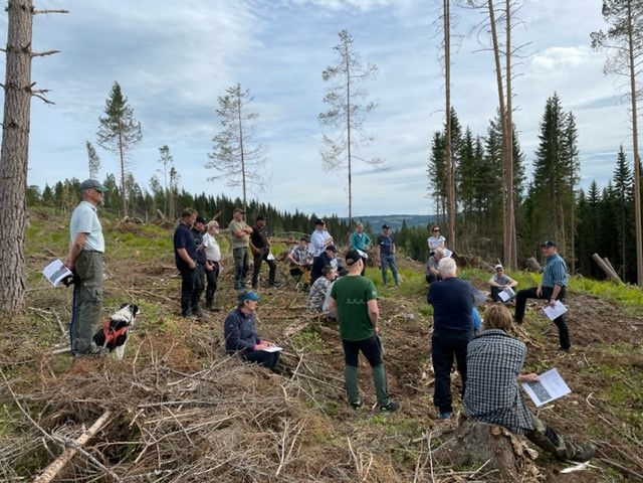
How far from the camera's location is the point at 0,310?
19.6 ft

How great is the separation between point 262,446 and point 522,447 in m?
2.07

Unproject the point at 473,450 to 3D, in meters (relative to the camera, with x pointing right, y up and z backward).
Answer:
(1.21, -1.66, -3.65)

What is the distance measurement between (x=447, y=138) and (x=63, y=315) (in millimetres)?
13514

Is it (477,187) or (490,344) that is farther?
(477,187)

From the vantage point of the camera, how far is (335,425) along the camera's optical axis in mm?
4422

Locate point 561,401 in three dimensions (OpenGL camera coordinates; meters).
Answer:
(2.92, -1.95, -5.58)

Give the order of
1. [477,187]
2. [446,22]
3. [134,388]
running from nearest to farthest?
[134,388] → [446,22] → [477,187]

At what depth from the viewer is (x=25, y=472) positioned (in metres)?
3.05

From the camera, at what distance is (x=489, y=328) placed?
3.99 m

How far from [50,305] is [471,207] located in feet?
135

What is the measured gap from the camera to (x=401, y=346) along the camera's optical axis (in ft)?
24.6

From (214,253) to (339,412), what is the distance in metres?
4.77

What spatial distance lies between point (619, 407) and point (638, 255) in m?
17.5

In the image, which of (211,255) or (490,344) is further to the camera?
(211,255)

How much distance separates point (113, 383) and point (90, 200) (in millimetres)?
1958

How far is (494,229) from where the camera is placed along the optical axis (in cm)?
4178

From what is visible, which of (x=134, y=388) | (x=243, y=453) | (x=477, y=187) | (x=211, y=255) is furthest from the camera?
(x=477, y=187)

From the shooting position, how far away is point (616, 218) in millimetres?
41531

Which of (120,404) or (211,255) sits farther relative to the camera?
(211,255)

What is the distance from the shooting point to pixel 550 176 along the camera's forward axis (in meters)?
38.8

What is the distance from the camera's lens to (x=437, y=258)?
10477mm

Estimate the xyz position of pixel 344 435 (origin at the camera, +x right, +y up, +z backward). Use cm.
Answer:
(20, -172, -408)
